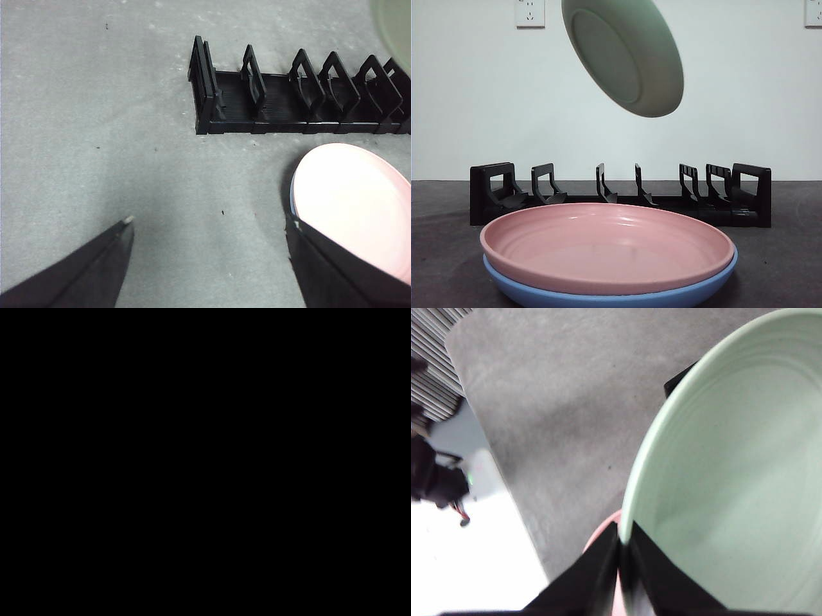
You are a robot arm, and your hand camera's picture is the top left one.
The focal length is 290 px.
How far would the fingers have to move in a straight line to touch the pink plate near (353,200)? About 35.3 centimetres.
